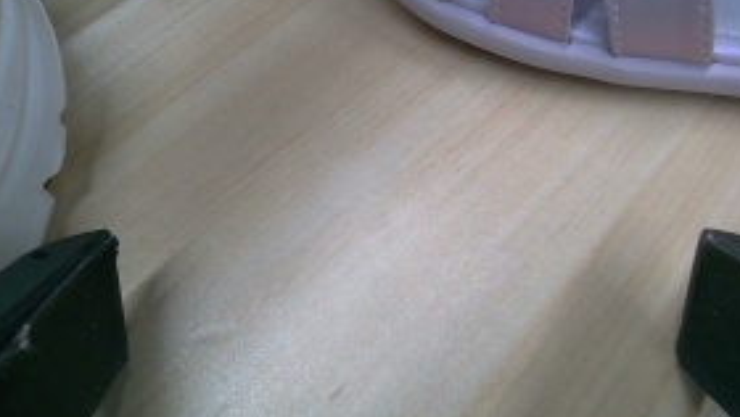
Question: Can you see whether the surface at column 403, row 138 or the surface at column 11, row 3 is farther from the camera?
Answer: The surface at column 403, row 138 is the more distant one.

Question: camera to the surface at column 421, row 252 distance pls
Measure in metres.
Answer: Depth: 0.106 m.

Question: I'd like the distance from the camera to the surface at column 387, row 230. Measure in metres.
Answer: The surface at column 387, row 230 sits about 0.107 m away.

